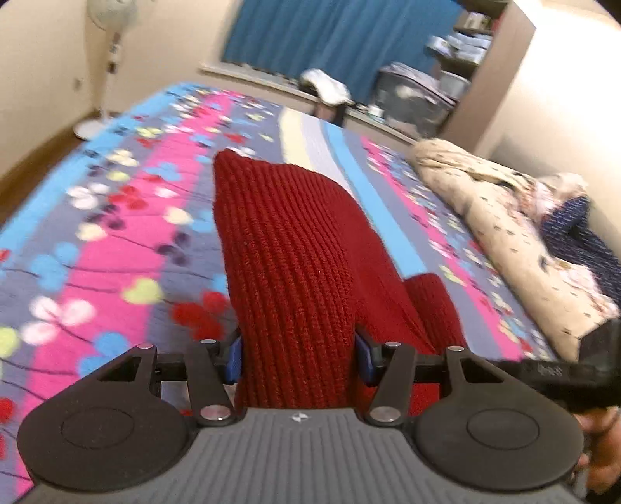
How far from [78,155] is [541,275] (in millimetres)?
1284

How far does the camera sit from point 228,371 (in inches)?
3.55

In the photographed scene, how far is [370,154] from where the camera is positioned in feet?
4.134

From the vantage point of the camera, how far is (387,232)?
670mm

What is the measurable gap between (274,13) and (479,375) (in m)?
2.735

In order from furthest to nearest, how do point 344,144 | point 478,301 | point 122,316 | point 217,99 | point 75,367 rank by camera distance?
point 344,144
point 217,99
point 478,301
point 122,316
point 75,367

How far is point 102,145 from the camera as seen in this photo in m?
0.482

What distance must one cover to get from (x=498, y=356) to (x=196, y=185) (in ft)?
2.238

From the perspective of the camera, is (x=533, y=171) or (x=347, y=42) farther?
(x=347, y=42)

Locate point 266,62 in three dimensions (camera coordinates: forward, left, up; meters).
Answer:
(2.081, 0.313, 1.716)

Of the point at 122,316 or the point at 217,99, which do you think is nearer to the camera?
the point at 122,316

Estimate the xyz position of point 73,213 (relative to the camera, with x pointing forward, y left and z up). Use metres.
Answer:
(0.320, 0.334, 0.067)

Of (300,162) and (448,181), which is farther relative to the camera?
(448,181)

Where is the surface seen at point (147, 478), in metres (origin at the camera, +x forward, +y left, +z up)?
(0.036, 0.028, -0.040)

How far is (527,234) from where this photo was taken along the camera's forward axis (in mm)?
843

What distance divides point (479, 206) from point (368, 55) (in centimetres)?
200.1

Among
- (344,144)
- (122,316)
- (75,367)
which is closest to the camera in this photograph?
(75,367)

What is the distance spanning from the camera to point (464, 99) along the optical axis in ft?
6.081

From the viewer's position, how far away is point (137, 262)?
31.8 cm

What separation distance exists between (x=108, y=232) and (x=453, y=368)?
40.8 cm

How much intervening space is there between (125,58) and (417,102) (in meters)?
2.176

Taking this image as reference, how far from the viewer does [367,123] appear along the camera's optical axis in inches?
78.45

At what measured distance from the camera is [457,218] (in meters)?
1.092
